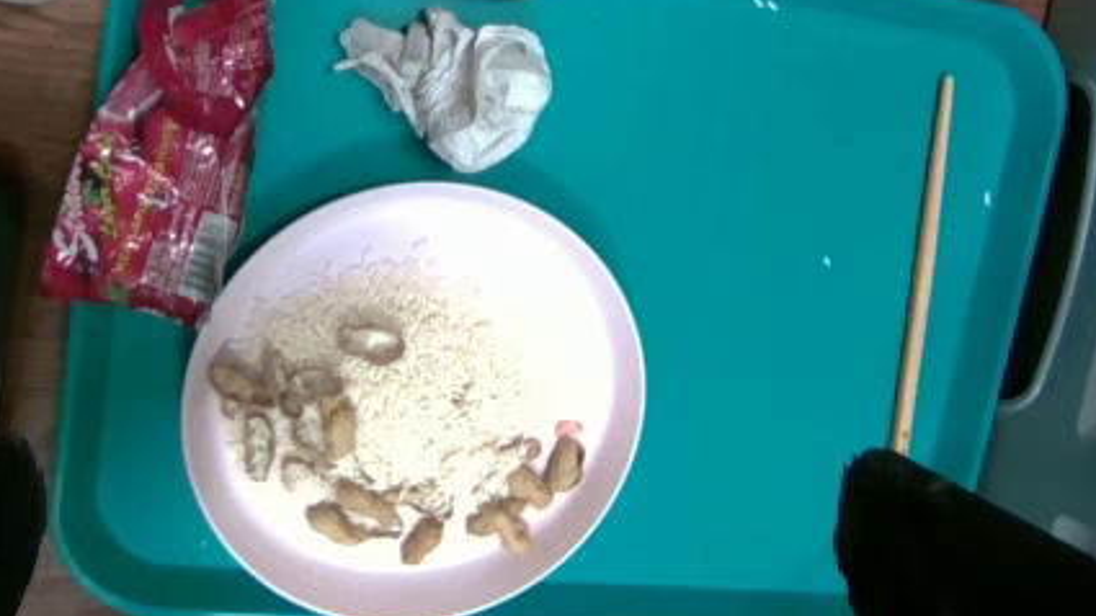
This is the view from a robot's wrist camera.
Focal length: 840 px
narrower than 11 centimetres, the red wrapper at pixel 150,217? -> Yes.
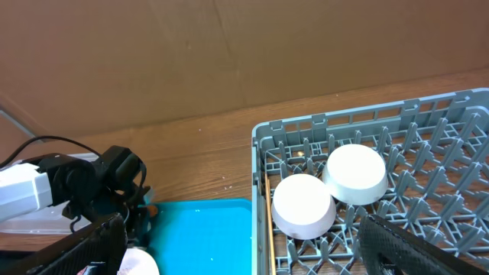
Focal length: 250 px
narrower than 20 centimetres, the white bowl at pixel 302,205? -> Yes.
